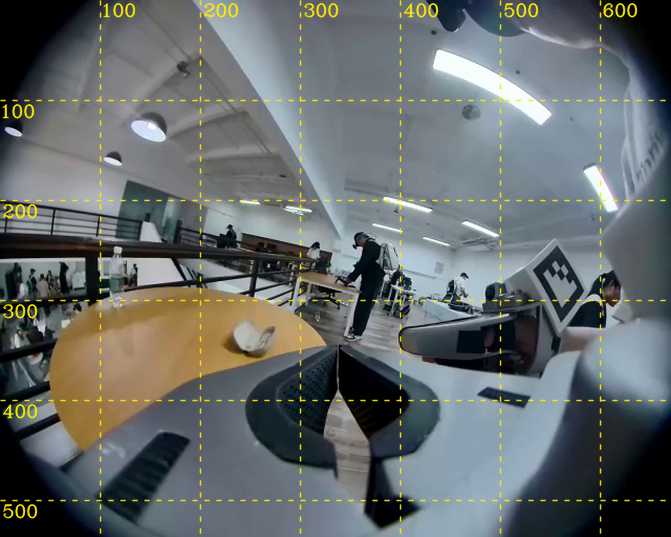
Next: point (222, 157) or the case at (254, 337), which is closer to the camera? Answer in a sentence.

Comparing point (222, 157) with the case at (254, 337), the nearer to the camera is the case at (254, 337).

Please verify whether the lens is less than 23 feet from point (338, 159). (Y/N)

Y.

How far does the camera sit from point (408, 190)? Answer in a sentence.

By my estimate, point (408, 190) is 14.2 feet from the camera.

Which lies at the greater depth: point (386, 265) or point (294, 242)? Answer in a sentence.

When point (386, 265) and point (294, 242) are compared by camera distance, the farther is point (294, 242).

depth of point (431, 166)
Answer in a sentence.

From the lens, point (431, 166) is about 9.9 feet away.

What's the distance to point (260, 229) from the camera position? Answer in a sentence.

The estimated depth of point (260, 229) from the camera is 20.1 feet.

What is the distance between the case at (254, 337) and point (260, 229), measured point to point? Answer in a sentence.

The segment joining the case at (254, 337) and point (260, 229) has a length of 21.6 feet.

